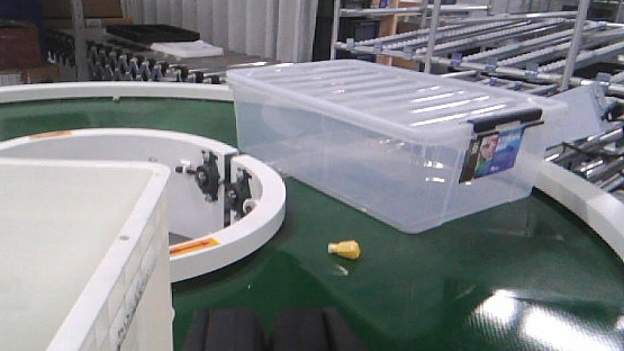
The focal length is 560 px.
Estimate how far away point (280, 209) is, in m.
0.865
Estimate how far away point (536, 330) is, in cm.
63.8
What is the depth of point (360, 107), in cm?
93.2
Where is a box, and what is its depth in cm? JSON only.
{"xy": [397, 142], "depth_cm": 83.6}
